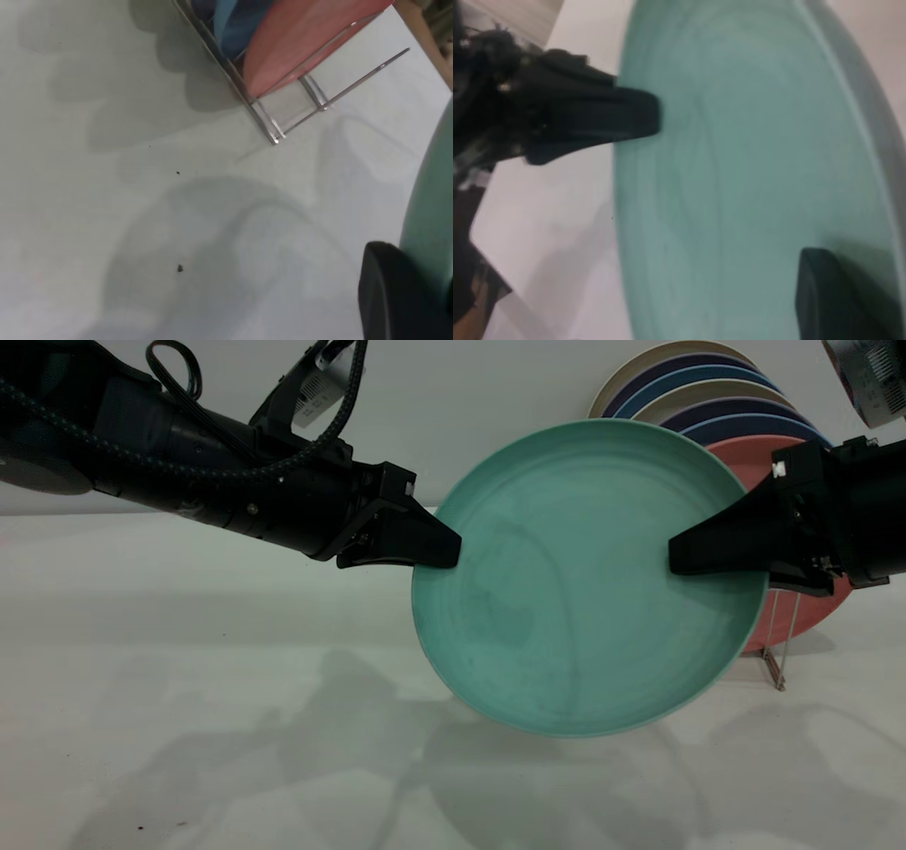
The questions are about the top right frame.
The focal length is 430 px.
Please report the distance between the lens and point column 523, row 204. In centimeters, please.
67.0 centimeters
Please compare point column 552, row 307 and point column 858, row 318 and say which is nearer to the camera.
point column 858, row 318
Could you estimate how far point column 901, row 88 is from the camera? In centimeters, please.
31.3 centimeters
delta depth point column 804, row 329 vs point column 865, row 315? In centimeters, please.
2.5 centimeters
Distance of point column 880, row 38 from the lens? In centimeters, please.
33.6 centimeters
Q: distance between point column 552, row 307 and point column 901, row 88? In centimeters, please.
44.8 centimeters
